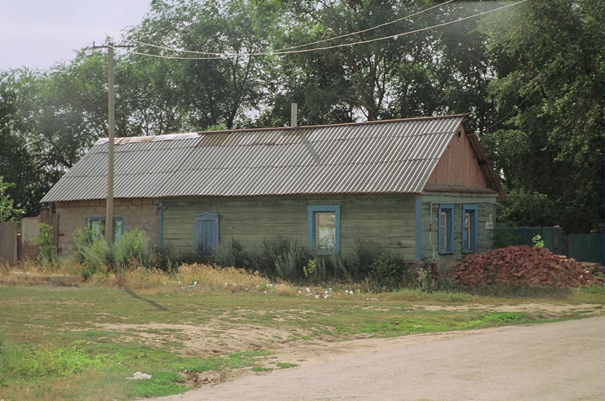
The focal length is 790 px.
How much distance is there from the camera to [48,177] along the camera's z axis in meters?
50.8

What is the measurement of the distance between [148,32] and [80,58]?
512cm

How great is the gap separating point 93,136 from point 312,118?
1567cm

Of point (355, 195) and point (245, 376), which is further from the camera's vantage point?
point (355, 195)

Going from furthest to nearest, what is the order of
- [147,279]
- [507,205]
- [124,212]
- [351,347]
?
[507,205] > [124,212] > [147,279] > [351,347]

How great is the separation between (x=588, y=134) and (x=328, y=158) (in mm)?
9955

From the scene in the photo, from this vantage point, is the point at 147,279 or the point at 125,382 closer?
the point at 125,382

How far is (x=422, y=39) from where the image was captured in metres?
44.8

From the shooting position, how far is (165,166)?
1236 inches

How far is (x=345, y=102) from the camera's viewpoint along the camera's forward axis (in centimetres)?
4784

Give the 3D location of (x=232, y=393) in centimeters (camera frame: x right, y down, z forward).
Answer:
(-81, 223, 909)

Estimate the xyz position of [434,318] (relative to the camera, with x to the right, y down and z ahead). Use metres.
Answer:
(2.73, 2.43, 16.34)

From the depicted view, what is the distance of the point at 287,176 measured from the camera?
89.3ft

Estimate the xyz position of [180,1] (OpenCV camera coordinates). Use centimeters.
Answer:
(-858, -1399, 5559)

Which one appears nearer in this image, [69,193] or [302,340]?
[302,340]

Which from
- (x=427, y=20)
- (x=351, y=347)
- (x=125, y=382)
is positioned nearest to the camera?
(x=125, y=382)

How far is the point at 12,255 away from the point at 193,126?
24.7 metres

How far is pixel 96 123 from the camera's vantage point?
174 feet

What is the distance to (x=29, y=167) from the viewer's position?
162ft

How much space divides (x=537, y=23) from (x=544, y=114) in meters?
4.49

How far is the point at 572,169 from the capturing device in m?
35.7

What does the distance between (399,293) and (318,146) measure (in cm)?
908

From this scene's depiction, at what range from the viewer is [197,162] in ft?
101
